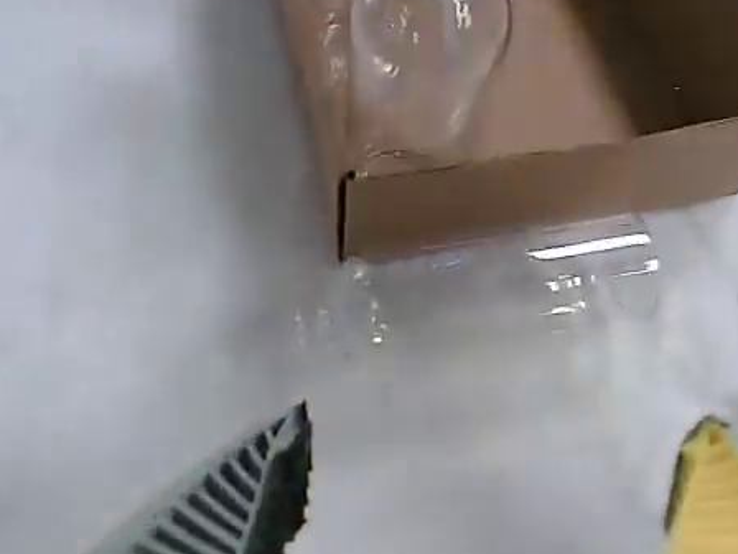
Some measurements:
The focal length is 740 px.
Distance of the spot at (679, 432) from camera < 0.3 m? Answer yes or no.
yes

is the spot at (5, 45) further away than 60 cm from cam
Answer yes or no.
no

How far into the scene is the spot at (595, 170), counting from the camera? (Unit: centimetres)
about 24 cm

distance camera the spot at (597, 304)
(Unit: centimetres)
about 25 cm

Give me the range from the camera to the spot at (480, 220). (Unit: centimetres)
about 25 cm

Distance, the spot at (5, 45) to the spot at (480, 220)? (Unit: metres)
about 0.19 m

